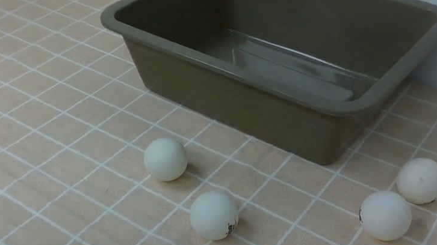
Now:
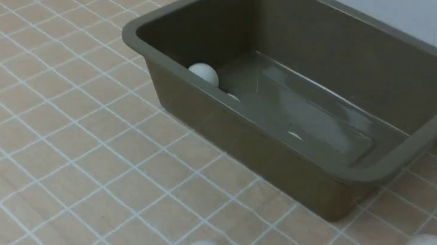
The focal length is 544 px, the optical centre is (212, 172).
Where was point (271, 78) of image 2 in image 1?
[247, 51]
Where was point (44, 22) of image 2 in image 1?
[18, 30]
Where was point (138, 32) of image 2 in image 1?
[116, 16]
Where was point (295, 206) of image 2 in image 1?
[290, 157]
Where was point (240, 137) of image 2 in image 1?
[227, 98]
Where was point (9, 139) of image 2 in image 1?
[2, 135]
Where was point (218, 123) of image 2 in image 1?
[204, 89]
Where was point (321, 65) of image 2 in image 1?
[292, 31]
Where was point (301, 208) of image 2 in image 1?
[295, 158]
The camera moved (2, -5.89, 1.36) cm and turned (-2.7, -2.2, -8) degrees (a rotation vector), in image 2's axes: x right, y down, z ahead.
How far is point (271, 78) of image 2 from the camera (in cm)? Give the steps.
Same point in image 1: (247, 51)
Lens distortion: small
With the camera's turn undone = (247, 51) rotated by (2.7, 2.2, 8) degrees = (287, 31)
Disparity in y = 31 − 78 = -47 px
Pixels from centre = 31 − 172 = -141 px
Depth = (focal length × move down − pixels from centre × move ahead) / disparity = (544 × (-5.89) − (-141) × 1.36) / (-47) = (-3204.16 − (-191.76)) / (-47) = -3012.4 / (-47) = 64.1 cm
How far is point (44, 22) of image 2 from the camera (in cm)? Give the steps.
Same point in image 1: (18, 30)
Lens distortion: small
With the camera's turn undone = (18, 30) rotated by (2.7, 2.2, 8) degrees = (62, -20)
Disparity in y = -20 − 22 = -42 px
Pixels from centre = -20 − 172 = -192 px
Depth = (focal length × move down − pixels from centre × move ahead) / disparity = (544 × (-5.89) − (-192) × 1.36) / (-42) = (-3204.16 − (-261.12)) / (-42) = -2943.04 / (-42) = 70.1 cm
